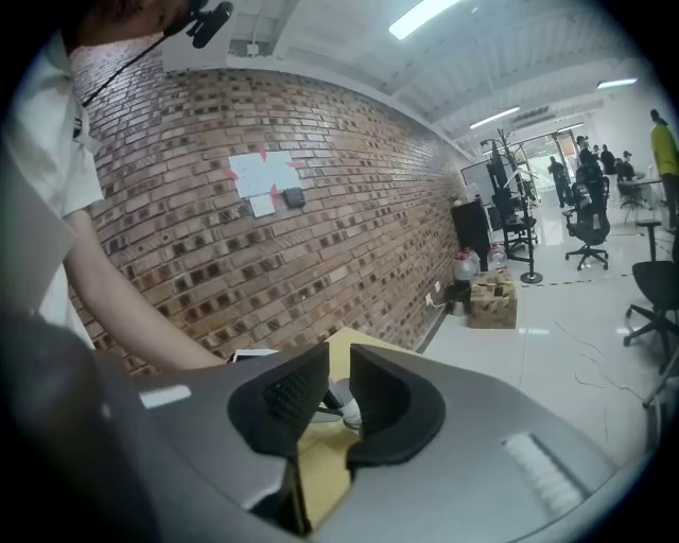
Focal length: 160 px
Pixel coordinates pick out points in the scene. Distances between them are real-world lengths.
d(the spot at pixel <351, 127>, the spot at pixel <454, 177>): 254cm
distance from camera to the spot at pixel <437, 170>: 185cm
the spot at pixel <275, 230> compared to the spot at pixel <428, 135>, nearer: The spot at pixel <275, 230>
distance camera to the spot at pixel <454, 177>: 237cm
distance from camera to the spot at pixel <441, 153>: 217cm
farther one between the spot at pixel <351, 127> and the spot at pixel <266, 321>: The spot at pixel <351, 127>
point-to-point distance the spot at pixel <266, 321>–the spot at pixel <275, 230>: 38cm
